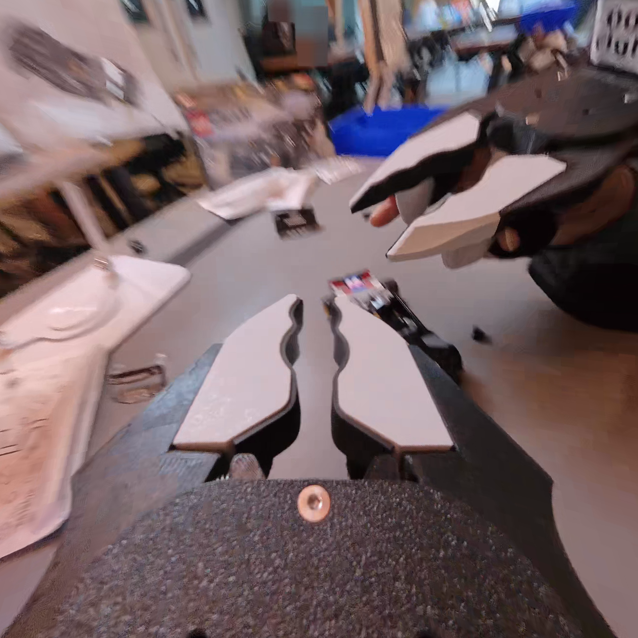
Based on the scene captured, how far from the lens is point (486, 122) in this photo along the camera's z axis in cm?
16.7

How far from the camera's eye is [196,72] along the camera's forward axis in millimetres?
4364

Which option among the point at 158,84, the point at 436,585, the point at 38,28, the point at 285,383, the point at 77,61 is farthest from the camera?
the point at 158,84

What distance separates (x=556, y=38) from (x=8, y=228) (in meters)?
3.48

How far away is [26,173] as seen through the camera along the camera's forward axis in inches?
8.43

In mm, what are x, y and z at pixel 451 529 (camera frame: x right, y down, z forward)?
(23, 36, 46)

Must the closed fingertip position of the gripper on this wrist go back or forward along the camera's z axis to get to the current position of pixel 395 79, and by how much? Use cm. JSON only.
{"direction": "forward", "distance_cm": 87.4}

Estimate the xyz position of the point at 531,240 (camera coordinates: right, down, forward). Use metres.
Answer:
(0.127, -0.047, 0.160)

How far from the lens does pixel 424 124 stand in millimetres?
695

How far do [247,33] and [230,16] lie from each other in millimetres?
2722

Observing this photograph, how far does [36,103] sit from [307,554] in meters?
0.36

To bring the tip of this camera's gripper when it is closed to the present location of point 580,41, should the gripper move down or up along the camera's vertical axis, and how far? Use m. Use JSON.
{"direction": "up", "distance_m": 0.874}

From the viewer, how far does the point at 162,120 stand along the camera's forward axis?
30.6cm

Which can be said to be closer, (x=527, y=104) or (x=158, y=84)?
(x=527, y=104)

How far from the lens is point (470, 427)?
67 mm

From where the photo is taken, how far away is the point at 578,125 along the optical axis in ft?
0.45

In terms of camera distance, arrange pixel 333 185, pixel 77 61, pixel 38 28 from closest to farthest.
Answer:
pixel 38 28
pixel 77 61
pixel 333 185

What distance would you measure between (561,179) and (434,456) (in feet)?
0.49

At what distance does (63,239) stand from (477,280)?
2779 mm

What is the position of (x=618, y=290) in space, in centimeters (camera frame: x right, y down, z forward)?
(27.9, -2.7, 25.0)

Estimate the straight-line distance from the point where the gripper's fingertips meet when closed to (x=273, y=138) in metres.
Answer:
0.53

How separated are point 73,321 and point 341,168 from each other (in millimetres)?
535

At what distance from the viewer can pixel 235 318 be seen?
0.991ft

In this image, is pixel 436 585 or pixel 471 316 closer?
pixel 436 585

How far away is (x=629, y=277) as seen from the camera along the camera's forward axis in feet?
0.84

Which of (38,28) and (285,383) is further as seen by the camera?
(38,28)

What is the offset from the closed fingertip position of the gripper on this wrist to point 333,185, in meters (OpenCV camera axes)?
(0.029, -0.257, 0.391)
